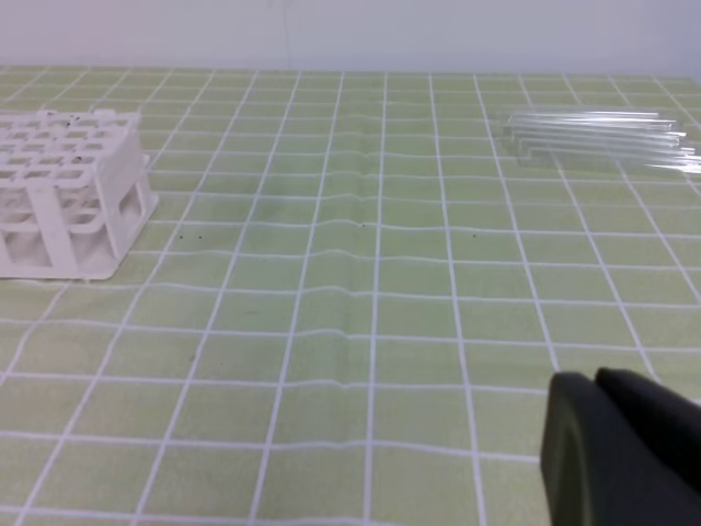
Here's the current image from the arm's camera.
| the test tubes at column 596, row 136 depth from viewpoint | 58.7 cm |
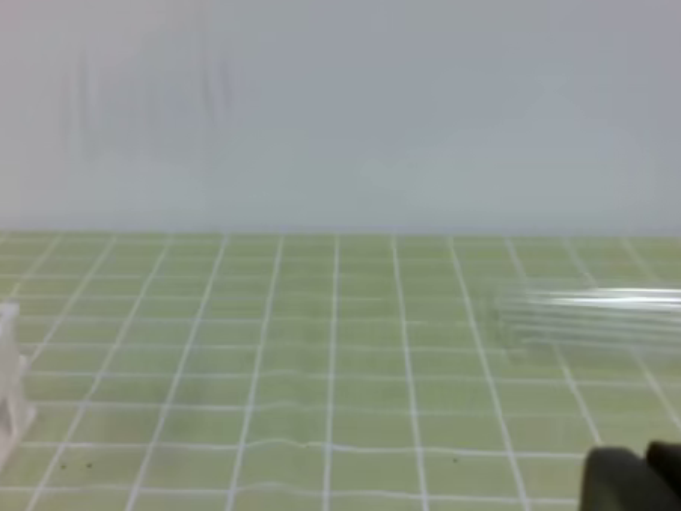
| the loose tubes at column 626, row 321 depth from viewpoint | 62.8 cm |
